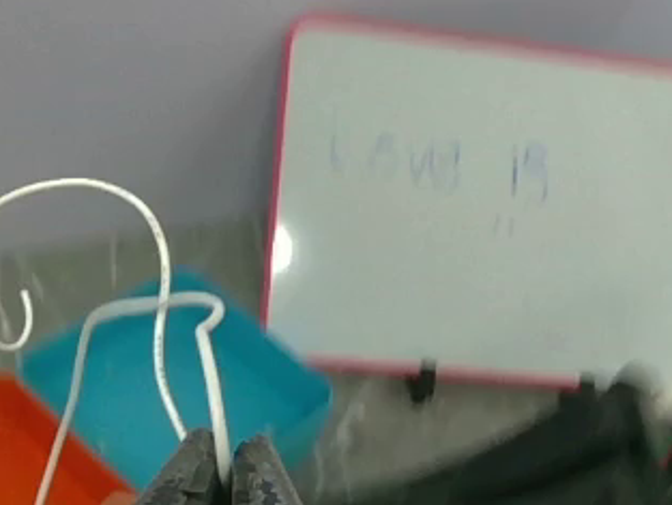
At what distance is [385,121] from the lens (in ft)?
2.71

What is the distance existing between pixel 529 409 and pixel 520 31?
376 millimetres

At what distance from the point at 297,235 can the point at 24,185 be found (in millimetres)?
238

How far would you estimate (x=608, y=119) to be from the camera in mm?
868

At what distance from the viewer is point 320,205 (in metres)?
0.81

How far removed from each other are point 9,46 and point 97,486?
33.4 cm

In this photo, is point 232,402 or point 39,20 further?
point 232,402

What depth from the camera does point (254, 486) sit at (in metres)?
0.11

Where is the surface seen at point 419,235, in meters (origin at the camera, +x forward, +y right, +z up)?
(0.824, 0.071, 0.014)

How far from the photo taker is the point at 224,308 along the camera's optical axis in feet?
2.54

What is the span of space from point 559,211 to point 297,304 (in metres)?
0.25

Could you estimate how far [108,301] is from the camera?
31.83 inches

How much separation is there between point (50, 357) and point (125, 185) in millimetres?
200

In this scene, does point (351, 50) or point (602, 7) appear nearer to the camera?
point (351, 50)

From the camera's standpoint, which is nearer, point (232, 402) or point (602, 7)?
point (232, 402)

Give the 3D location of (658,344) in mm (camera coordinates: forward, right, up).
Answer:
(857, 290, -85)

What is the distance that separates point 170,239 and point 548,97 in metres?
0.37

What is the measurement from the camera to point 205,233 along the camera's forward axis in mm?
908

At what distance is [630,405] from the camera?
26.0 centimetres

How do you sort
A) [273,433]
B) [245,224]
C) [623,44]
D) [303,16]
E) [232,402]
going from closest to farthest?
[273,433] < [232,402] < [303,16] < [245,224] < [623,44]

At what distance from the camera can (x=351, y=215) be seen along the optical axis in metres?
0.81

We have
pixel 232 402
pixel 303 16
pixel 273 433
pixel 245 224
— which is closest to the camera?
pixel 273 433

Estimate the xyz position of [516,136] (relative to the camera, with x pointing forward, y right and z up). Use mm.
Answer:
(850, 158, 101)
